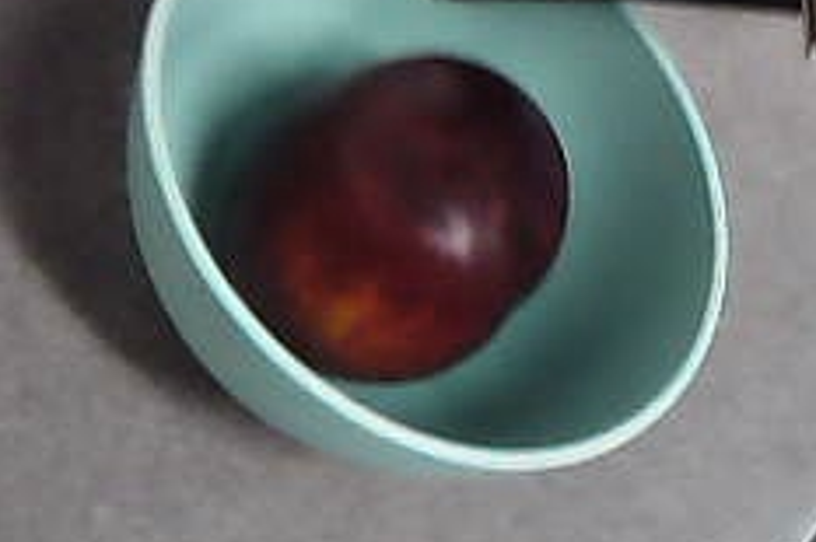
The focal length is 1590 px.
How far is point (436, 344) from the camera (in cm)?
31.0
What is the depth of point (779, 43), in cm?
43.3
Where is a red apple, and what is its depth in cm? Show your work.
Location: (400, 215)
Endpoints: (305, 119), (503, 317)
Size in the image = sqrt((503 - 305)**2 + (317 - 119)**2) = 280 px
Actual size ~ 5.3 cm
Depth = focal length * actual size / size in the image = 1590 * 5.3 / 280 = 30.1 cm
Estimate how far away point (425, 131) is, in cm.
29.4
